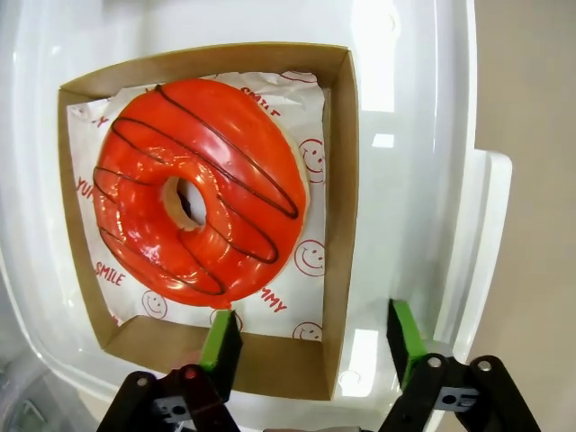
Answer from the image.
At what distance from the camera does pixel (102, 194) appear?
~11.8cm.
I want to know how far pixel (256, 375) is from the camera.
~14.6cm.
Which of the two, pixel (147, 38) or pixel (157, 329), is further from the camera?
Pixel (157, 329).
What's the range from the camera to pixel (273, 103)?
~11.9cm.
